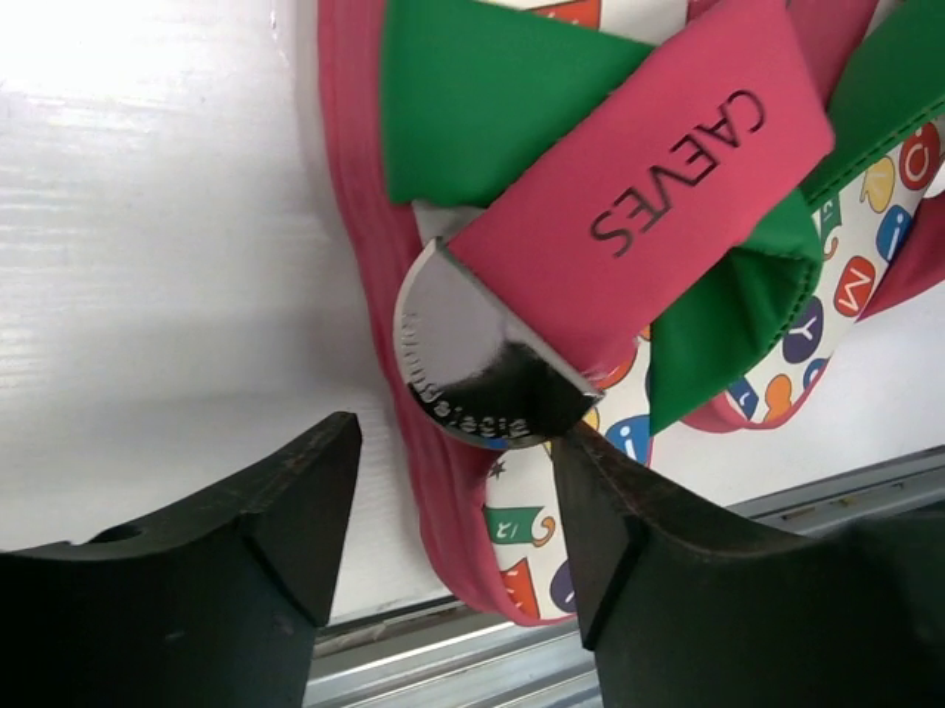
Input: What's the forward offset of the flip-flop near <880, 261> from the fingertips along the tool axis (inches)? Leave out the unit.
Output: 3.6
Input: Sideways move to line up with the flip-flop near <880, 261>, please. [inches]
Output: right by 6.5
